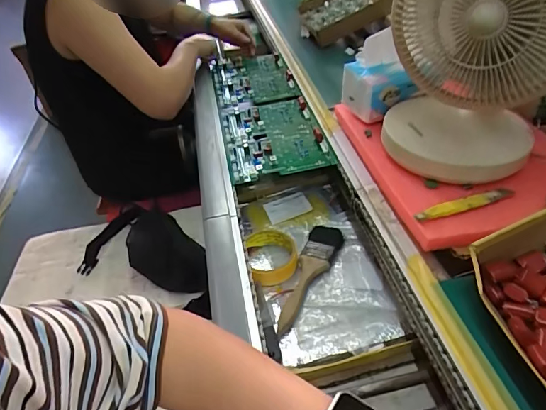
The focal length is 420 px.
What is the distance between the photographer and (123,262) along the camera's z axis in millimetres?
841

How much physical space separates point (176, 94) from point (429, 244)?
602 millimetres

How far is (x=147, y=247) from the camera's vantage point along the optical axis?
814 mm

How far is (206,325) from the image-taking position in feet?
1.20

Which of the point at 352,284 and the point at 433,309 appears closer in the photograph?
the point at 433,309

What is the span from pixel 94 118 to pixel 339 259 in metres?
0.56

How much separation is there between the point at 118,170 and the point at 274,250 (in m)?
0.48

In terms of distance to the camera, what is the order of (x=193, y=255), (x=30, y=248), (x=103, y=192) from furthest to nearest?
1. (x=103, y=192)
2. (x=30, y=248)
3. (x=193, y=255)

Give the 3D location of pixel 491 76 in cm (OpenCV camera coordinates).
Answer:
(24.5, -14.4, 47.0)

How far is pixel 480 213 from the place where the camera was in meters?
0.50

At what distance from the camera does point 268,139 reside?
2.381 ft

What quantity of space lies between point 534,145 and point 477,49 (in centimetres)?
17.6

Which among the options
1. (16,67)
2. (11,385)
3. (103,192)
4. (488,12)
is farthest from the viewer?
(16,67)

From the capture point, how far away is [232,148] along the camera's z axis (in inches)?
28.29

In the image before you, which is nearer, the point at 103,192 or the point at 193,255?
the point at 193,255

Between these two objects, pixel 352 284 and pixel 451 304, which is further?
pixel 352 284

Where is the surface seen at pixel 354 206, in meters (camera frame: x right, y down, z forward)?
(0.119, 0.002, 0.614)

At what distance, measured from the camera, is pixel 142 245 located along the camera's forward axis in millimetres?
817

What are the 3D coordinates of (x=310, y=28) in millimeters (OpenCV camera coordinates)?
(94, -438, 1041)

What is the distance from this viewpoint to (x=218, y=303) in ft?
1.73

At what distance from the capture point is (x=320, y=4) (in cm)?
111.1

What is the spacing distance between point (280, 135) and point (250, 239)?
205mm

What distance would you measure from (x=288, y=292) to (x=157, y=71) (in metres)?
0.49
